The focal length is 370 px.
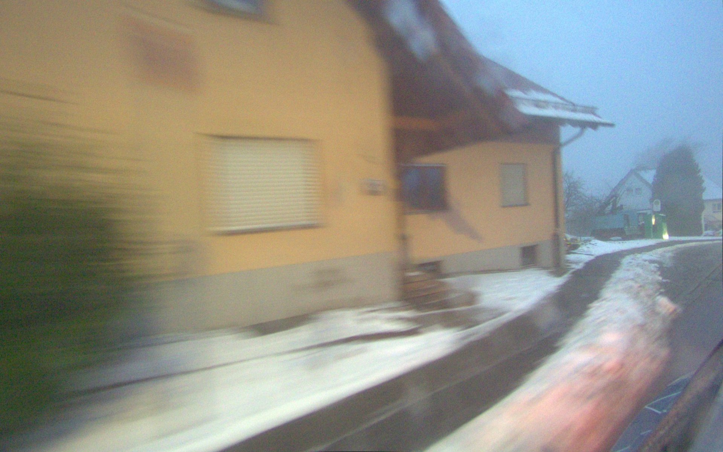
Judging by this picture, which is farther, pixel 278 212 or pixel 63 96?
pixel 278 212

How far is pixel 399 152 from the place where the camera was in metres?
9.06

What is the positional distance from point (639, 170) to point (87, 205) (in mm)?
61583

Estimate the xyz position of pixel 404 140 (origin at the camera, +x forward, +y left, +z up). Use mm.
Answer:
(8313, -1072, 1731)

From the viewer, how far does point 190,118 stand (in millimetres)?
4675

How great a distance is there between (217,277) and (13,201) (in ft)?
9.04

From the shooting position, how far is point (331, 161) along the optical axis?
18.4ft

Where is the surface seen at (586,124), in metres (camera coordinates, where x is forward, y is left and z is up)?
(11.62, -7.15, 2.92)

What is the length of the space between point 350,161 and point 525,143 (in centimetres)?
787

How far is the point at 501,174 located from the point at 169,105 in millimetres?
10127

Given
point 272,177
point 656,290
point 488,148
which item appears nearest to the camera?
point 272,177

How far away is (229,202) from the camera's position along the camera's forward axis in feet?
16.3

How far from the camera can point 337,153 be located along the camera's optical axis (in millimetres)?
5646

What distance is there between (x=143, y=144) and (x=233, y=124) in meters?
1.08

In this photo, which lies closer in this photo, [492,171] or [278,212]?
[278,212]

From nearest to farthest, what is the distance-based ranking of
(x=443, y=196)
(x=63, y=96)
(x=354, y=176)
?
(x=63, y=96), (x=354, y=176), (x=443, y=196)

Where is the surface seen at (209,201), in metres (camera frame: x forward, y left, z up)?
(4.82, 1.90, 0.25)

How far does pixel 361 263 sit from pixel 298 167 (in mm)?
1721

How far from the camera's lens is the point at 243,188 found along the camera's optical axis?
5036mm

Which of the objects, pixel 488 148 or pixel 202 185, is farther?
pixel 488 148

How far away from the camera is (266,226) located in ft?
16.8

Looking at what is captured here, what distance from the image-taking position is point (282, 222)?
531 cm

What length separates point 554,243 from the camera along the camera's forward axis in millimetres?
12077
